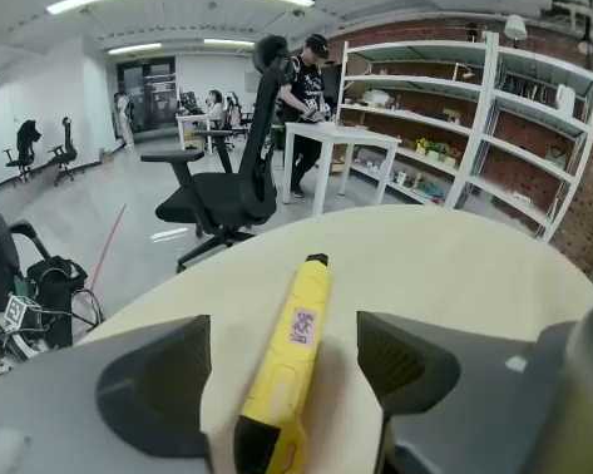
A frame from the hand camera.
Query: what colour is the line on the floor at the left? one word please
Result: red
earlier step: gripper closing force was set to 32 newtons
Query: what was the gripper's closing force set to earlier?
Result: 32 newtons
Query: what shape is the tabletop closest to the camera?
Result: it has a rounded, curved edge.
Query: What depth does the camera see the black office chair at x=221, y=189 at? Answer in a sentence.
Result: The black office chair at x=221, y=189 sits about 92 centimeters away.
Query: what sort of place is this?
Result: an open office or workshop
